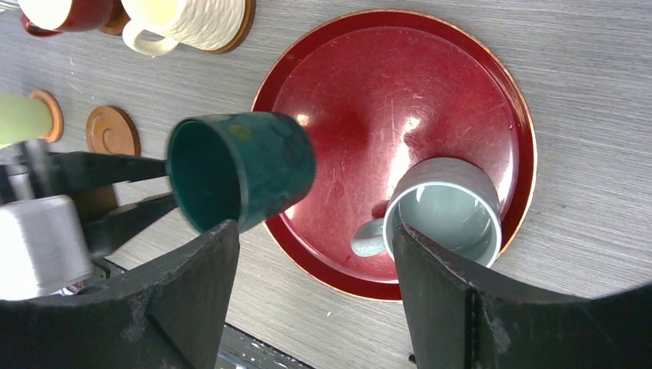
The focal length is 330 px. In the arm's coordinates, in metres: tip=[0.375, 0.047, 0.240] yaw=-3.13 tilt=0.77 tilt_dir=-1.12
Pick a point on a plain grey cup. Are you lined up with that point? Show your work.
Plain grey cup: at (444, 196)
Where the gripper would land if lowered straight down: (398, 167)
Offset right in the image ≈ 0.049 m
Offset up in the image ≈ -0.026 m
Image right, in the arm's axes = (cos(yaw), sin(yaw)) = (cos(-3.13), sin(-3.13)) = (-1.000, -0.012)
Image up, in the arm's axes = (-sin(yaw), cos(yaw)) = (0.012, -1.000)
Move = offset right × image right + offset up × image up = 0.049 × (-1.000, -0.012) + (-0.026) × (0.012, -1.000) = (-0.049, 0.025) m
Goal = tip + move = (0.375, 0.047) + (-0.049, 0.025) = (0.326, 0.072) m
Length of the move = √((-0.049)² + 0.025²) = 0.055 m
Lined up (within 0.02 m)? 0.055 ≥ 0.02, so no
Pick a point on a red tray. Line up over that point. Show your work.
Red tray: at (399, 92)
Where the gripper would land if lowered straight down: (398, 167)
Offset right in the image ≈ -0.002 m
Offset up in the image ≈ 0.077 m
Image right, in the arm's axes = (cos(yaw), sin(yaw)) = (cos(-3.13), sin(-3.13)) = (-1.000, -0.012)
Image up, in the arm's axes = (-sin(yaw), cos(yaw)) = (0.012, -1.000)
Move = offset right × image right + offset up × image up = -0.002 × (-1.000, -0.012) + 0.077 × (0.012, -1.000) = (0.003, -0.077) m
Goal = tip + move = (0.375, 0.047) + (0.003, -0.077) = (0.378, -0.030) m
Length of the move = √(0.003² + (-0.077)²) = 0.077 m
Already lined up (within 0.02 m)? 0.077 ≥ 0.02, so no
